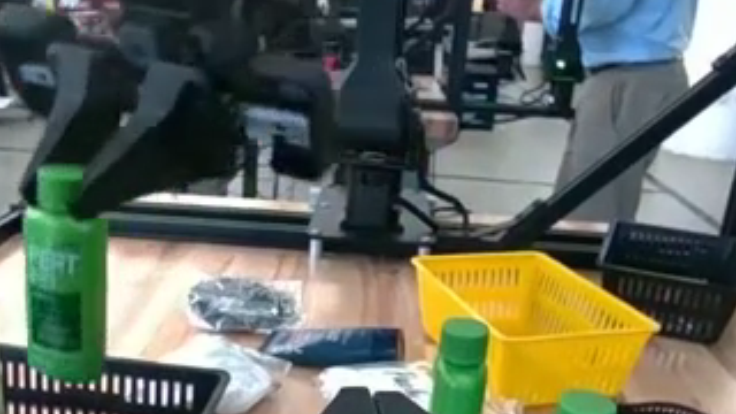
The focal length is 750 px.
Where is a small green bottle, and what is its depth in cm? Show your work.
Position in the image: (58, 284)
Edge pixels: (65, 164), (65, 380)
Apparent size = 380 - 164 = 216 px
True size ≈ 9.5 cm
Distance from the camera = focal length * true size / apparent size = 750 * 9.5 / 216 = 33.0 cm
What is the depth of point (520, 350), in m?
0.483
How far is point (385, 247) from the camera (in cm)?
80.3
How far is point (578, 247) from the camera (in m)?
0.791
